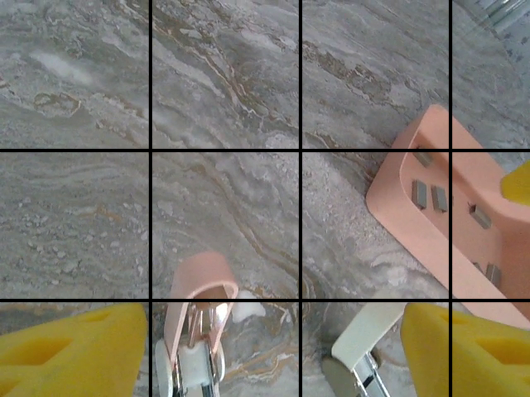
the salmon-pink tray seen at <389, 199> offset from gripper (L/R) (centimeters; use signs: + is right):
8.7
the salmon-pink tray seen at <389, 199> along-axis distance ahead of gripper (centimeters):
15.2
